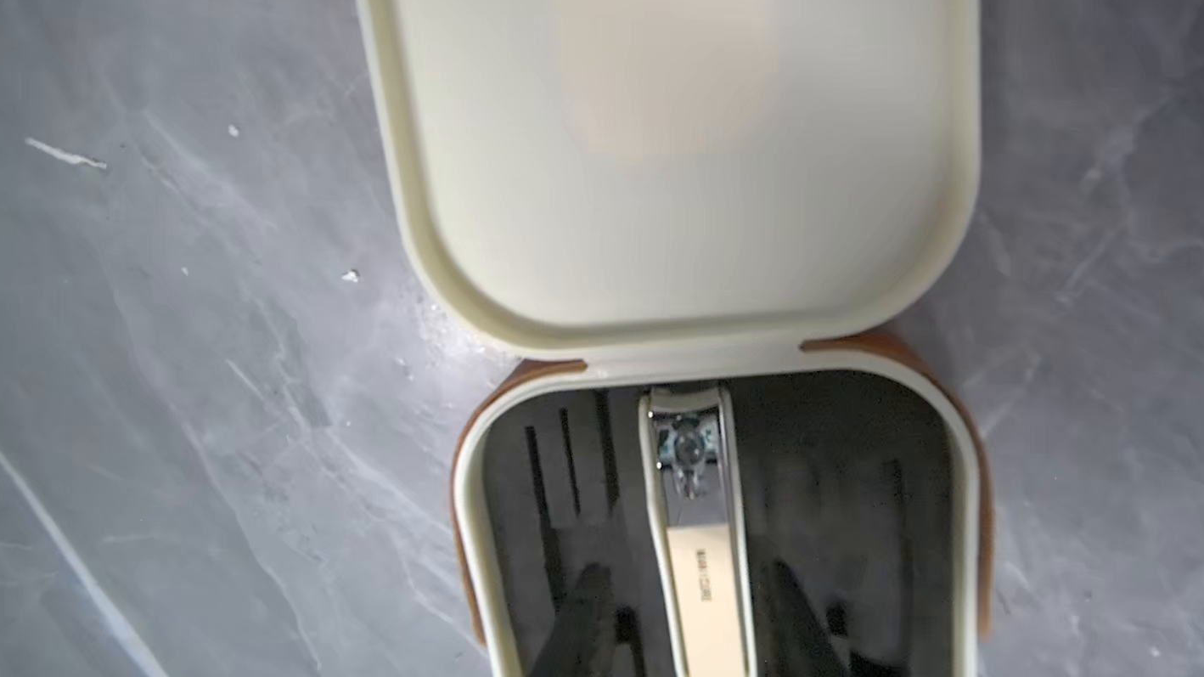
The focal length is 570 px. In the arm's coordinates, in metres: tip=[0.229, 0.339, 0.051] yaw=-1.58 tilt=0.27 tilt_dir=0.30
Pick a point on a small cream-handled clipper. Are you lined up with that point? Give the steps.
Small cream-handled clipper: pixel (690, 458)
Going straight down, the gripper lands at: (668, 506)
Offset right in the image ≈ 0.005 m
Offset up in the image ≈ 0.010 m
Image right, in the arm's axes = (cos(yaw), sin(yaw)) = (cos(-1.58), sin(-1.58)) = (-0.009, -1.000)
Image up, in the arm's axes = (-sin(yaw), cos(yaw)) = (1.000, -0.009)
Move = offset right · image right + offset up · image up = 0.005 · (-0.009, -1.000) + 0.010 · (1.000, -0.009) = (0.010, -0.005) m
New position = tip + move = (0.229, 0.339) + (0.010, -0.005) = (0.239, 0.334) m
Length of the move = √(0.010² + (-0.005)²) = 0.011 m
Lined up (within 0.02 m)? 0.011 < 0.02, so yes
